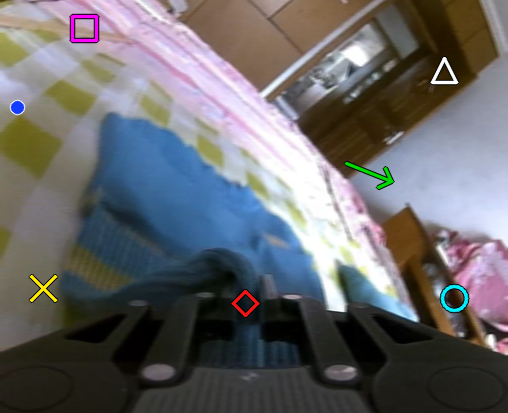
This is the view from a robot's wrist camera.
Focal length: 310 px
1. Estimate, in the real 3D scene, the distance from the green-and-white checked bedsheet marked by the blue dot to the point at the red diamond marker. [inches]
10.7 in
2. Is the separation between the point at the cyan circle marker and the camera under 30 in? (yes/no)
no
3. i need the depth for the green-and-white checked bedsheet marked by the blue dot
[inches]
8.6 in
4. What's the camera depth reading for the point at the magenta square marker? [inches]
17.6 in
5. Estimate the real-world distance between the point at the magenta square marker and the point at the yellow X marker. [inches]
20.2 in
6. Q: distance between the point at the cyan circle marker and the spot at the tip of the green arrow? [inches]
54.3 in
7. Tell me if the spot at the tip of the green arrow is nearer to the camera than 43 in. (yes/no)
no
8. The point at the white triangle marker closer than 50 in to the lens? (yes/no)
no
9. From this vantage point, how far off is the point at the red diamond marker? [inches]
5.6 in
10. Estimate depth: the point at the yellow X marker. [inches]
6.6 in
